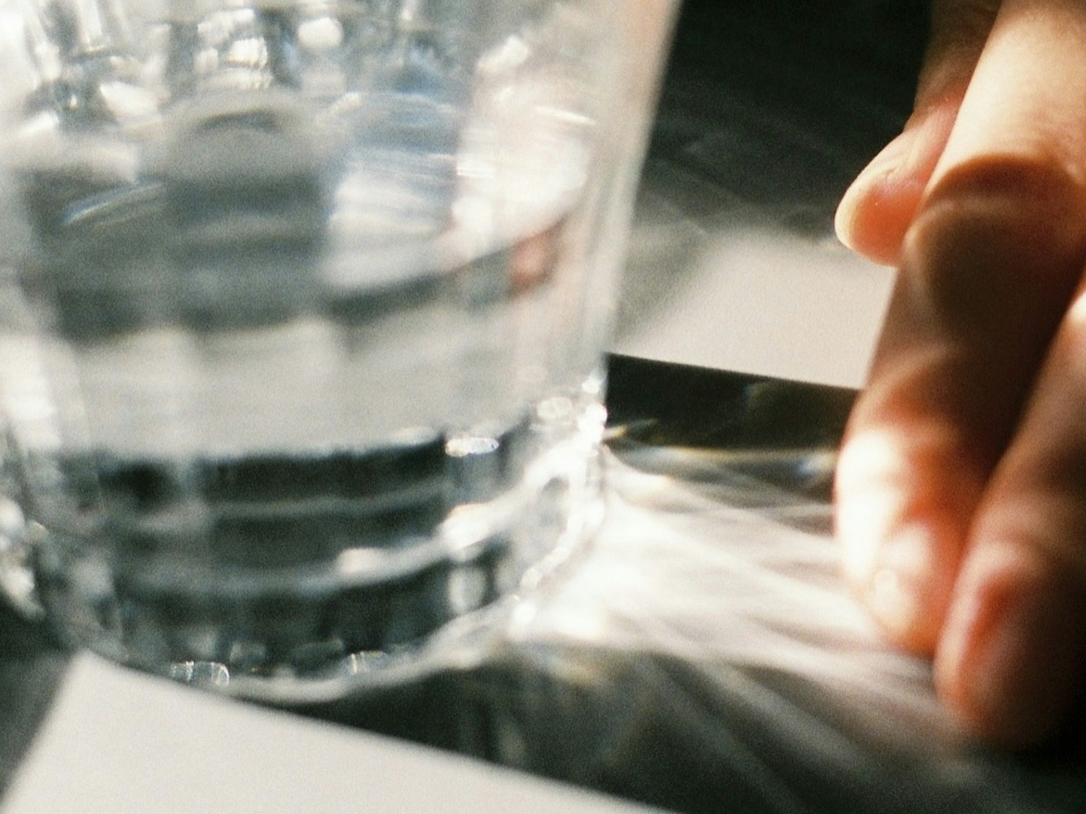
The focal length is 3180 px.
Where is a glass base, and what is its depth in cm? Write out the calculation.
Pixel: (331, 597)
Opposite edges: (74, 644), (587, 540)
Size in the image = √((587 - 74)² + (644 - 540)²) = 523 px
Physical size ≈ 4.9 cm
Distance = focal length × physical size / size in the image = 3180 × 4.9 / 523 = 29.8 cm
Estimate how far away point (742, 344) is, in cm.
34.1
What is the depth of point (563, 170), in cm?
29.9
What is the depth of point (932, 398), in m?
0.323
